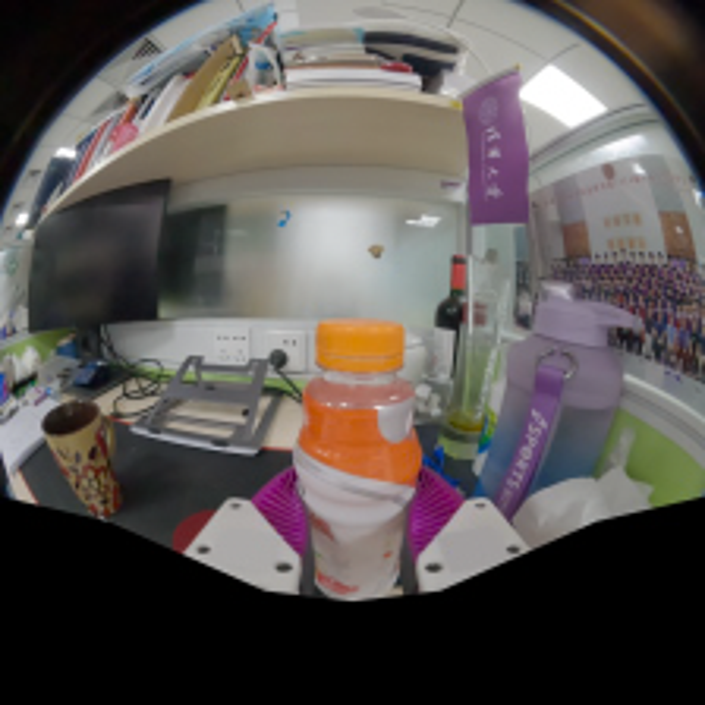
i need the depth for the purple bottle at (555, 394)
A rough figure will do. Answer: approximately 128 millimetres
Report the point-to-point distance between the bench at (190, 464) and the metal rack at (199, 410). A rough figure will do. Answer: approximately 169 millimetres
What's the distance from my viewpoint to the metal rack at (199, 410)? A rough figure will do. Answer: approximately 426 millimetres
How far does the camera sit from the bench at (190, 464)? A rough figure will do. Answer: approximately 276 millimetres
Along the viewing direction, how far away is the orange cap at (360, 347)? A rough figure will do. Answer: approximately 94 millimetres
